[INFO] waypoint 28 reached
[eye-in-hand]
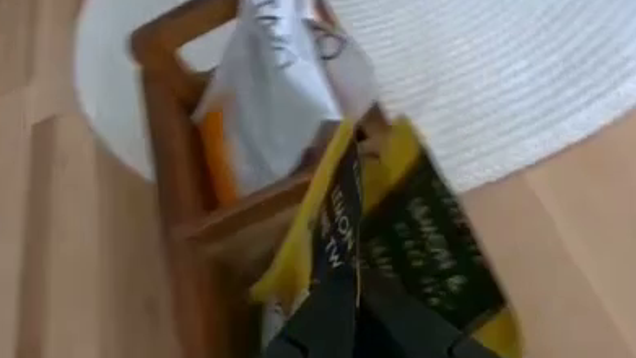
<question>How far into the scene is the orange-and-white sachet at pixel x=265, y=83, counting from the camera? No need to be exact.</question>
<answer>~7 in</answer>
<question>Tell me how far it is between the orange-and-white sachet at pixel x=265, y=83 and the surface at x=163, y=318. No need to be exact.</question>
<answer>~4 in</answer>
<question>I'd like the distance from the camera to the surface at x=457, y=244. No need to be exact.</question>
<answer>~5 in</answer>
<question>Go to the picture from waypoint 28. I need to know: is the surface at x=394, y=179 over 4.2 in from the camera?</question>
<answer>yes</answer>
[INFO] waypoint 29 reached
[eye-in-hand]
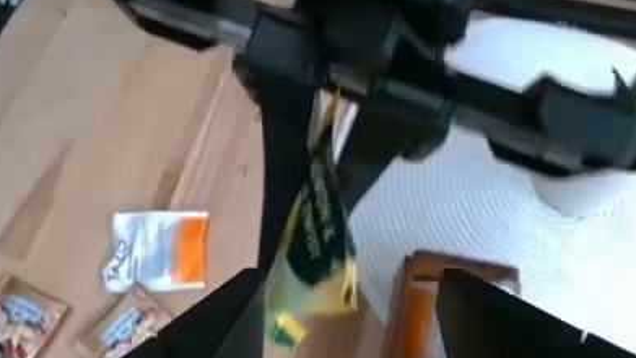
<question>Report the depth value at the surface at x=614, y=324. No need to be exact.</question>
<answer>~15 in</answer>
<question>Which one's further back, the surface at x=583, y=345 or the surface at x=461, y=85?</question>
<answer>the surface at x=461, y=85</answer>
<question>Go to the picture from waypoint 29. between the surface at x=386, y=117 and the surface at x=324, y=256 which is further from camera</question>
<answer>the surface at x=386, y=117</answer>
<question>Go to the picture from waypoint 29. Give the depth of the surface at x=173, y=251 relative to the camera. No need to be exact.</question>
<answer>~16 in</answer>
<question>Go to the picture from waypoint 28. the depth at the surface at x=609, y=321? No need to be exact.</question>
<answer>~6 in</answer>
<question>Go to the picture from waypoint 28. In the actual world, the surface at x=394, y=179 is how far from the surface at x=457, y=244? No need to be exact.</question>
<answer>~1 in</answer>
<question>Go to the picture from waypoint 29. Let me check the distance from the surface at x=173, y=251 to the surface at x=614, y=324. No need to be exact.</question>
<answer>~13 in</answer>
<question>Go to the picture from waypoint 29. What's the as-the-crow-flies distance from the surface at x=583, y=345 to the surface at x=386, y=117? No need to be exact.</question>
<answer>~4 in</answer>
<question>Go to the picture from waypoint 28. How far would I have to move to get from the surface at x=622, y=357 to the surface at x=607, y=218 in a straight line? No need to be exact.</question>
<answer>~2 in</answer>
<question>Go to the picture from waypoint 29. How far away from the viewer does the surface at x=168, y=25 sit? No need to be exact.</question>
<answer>~8 in</answer>
